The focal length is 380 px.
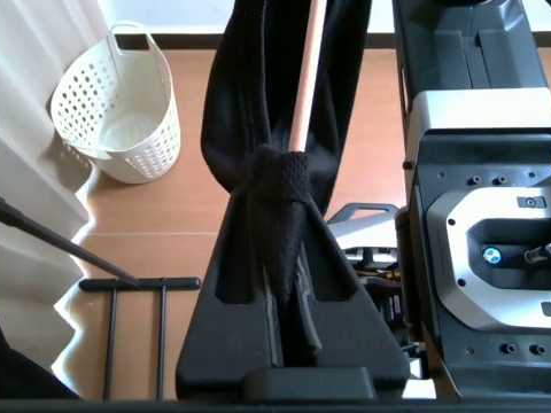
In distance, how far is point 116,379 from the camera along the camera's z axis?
1.13 meters

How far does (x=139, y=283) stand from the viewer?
3.940ft

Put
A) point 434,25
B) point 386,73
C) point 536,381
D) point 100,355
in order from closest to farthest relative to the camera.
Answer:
point 536,381 → point 434,25 → point 100,355 → point 386,73

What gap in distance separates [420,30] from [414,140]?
14.3cm

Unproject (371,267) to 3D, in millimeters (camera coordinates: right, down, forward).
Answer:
(281, 182, 1135)

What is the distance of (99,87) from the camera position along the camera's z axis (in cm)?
126.2

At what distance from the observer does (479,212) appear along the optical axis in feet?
1.32

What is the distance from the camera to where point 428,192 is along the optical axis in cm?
43.3

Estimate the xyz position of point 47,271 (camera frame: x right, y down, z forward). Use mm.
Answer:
(-629, 180, 973)

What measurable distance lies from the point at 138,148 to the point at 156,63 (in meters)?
0.35

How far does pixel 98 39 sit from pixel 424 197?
129.8 cm

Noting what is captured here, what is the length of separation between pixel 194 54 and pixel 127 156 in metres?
0.69

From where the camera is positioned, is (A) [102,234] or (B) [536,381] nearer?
(B) [536,381]

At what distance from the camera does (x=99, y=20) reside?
125.7 centimetres

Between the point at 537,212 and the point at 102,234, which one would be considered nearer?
the point at 537,212

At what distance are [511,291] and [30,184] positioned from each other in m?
1.00

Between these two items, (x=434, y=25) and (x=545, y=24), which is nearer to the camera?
(x=434, y=25)

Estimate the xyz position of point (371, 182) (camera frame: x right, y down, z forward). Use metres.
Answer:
(0.346, -0.086, 1.401)

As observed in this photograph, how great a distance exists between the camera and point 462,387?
34.3 centimetres

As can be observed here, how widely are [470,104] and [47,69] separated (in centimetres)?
105.5

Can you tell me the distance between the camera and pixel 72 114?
3.852 feet

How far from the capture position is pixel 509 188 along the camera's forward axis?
410 millimetres

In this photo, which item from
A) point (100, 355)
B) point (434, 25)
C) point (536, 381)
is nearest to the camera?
point (536, 381)
